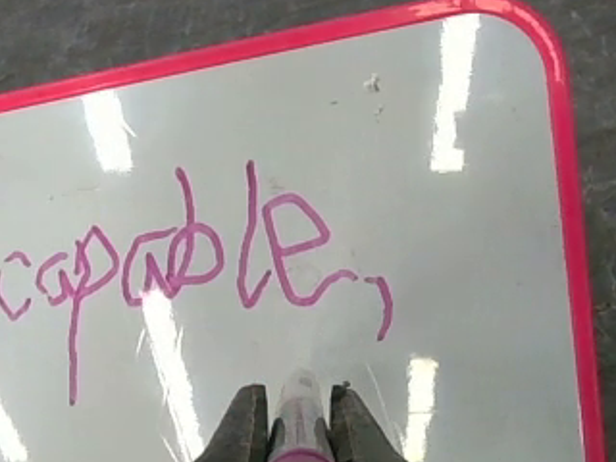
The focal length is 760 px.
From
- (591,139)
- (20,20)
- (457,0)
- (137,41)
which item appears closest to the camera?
(457,0)

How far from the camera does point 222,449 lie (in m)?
0.108

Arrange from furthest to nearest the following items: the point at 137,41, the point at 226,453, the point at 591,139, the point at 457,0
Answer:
the point at 137,41 → the point at 591,139 → the point at 457,0 → the point at 226,453

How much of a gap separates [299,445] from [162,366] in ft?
0.470

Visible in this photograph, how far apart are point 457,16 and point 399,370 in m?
0.102

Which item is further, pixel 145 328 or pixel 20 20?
pixel 20 20

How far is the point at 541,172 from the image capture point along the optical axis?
0.689ft

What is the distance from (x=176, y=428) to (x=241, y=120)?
0.337 feet

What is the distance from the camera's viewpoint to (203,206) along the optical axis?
0.237 m

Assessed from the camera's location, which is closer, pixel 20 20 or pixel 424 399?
pixel 424 399

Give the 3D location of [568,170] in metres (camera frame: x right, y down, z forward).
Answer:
(0.071, -0.016, 0.207)

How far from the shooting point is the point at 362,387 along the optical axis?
22.9 centimetres

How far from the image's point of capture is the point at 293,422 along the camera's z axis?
129 mm

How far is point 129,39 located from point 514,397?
1.338 feet

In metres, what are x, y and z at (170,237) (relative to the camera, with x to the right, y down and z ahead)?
(-0.044, 0.003, 0.241)

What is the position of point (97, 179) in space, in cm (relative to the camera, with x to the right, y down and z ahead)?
(-6.8, -1.6, 24.5)

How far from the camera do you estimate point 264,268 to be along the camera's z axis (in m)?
0.234

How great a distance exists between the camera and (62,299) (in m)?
0.253

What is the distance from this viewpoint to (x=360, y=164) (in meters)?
0.223

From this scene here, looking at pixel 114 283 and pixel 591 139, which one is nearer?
pixel 114 283

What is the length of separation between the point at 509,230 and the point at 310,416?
0.103 metres

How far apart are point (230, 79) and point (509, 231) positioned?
0.306 feet

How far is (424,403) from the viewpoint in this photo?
0.224m
